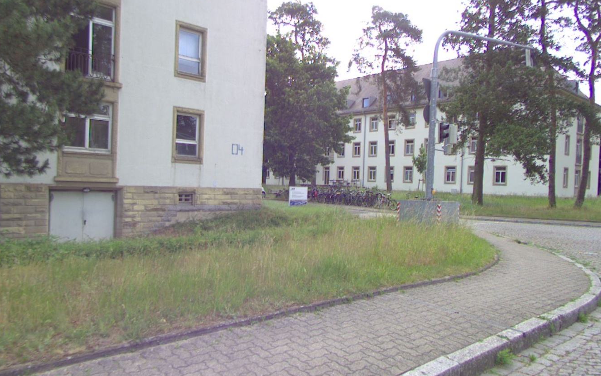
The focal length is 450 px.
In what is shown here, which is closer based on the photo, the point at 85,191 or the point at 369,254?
the point at 369,254

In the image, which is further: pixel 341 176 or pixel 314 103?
pixel 341 176

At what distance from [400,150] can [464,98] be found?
34948 mm

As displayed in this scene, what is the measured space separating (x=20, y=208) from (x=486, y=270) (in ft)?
45.9

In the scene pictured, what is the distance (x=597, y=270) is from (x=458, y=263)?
3.03 metres

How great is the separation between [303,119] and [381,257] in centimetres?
2688

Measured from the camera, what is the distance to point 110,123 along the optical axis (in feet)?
53.9

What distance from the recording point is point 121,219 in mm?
16729

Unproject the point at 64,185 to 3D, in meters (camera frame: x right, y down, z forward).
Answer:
(-8.40, -0.11, 15.17)

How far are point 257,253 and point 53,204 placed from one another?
39.6ft

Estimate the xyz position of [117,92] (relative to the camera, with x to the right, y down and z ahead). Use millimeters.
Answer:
(-6961, -3468, 16398)

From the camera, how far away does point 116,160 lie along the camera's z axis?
16.5 meters

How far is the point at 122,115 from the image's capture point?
1659 centimetres

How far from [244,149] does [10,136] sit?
1347cm

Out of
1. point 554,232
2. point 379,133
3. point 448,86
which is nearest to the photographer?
point 554,232

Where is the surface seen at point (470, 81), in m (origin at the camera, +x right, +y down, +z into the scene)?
(10.03, -6.11, 27.90)

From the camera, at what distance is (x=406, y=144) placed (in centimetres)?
6227

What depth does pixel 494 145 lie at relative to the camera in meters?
25.2

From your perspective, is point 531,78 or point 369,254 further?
point 531,78

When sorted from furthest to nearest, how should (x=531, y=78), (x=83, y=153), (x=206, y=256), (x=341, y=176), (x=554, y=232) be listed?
(x=341, y=176)
(x=531, y=78)
(x=554, y=232)
(x=83, y=153)
(x=206, y=256)

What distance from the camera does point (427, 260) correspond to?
7.86 m

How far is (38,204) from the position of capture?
1456 centimetres

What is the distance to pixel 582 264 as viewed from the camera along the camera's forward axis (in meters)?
9.97
